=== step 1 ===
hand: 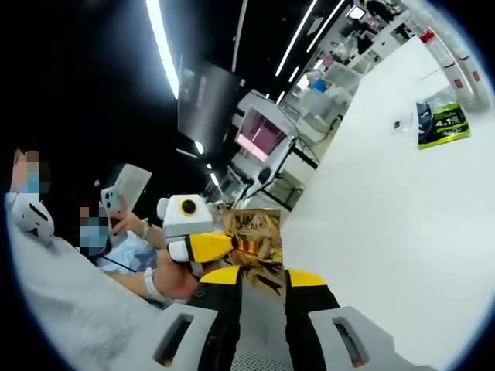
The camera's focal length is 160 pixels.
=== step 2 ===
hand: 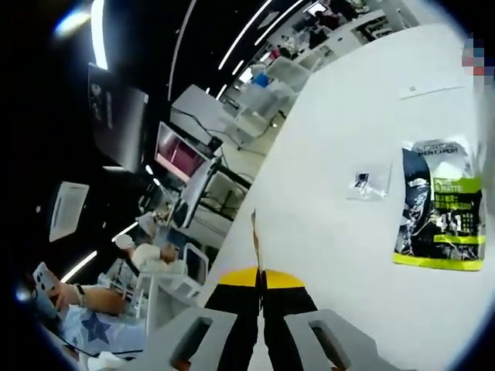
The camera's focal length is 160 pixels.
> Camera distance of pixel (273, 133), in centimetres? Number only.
291
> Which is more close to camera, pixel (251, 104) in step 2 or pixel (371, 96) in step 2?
pixel (371, 96) in step 2
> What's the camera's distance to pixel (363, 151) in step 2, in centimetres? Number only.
22
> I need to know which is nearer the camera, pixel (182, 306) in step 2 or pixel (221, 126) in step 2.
pixel (182, 306) in step 2
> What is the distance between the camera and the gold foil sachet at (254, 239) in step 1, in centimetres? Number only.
11
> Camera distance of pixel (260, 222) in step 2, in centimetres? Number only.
36
